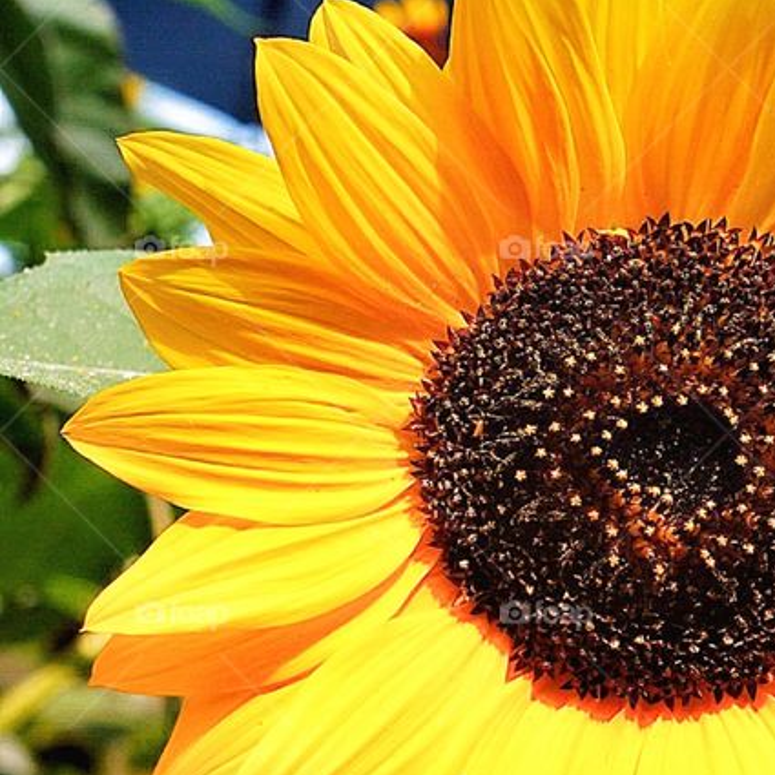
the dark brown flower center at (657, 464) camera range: 18 inches
